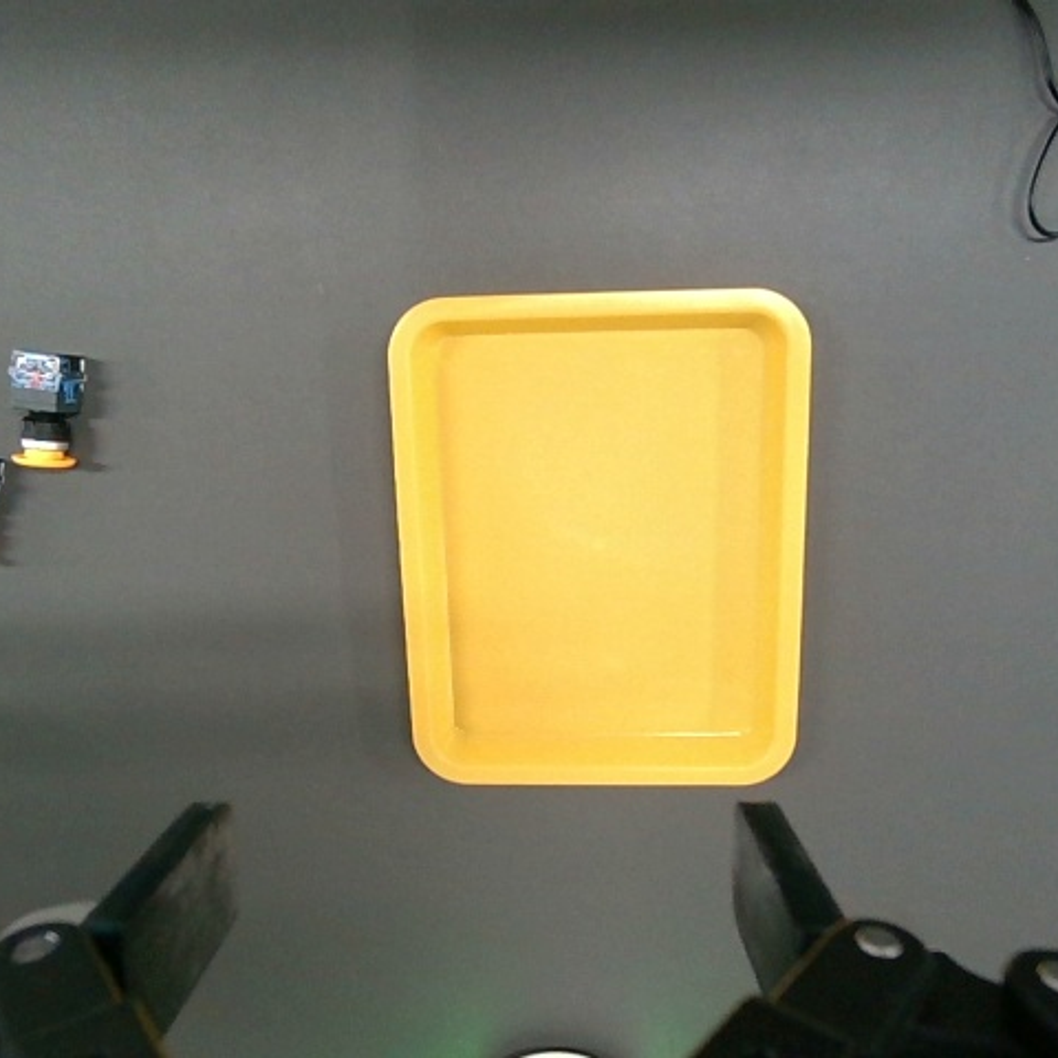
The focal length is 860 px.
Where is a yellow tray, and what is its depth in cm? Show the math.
Pixel: (602, 446)
Endpoints: (600, 294), (600, 781)
Span in pixels = 781 - 294 = 487 px
Real span ~ 33.1 cm
Depth = focal length * real span / span in pixels = 860 * 33.1 / 487 = 58.5 cm
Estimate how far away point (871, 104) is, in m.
0.52
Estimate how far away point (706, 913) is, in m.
0.65
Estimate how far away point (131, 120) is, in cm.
55.7
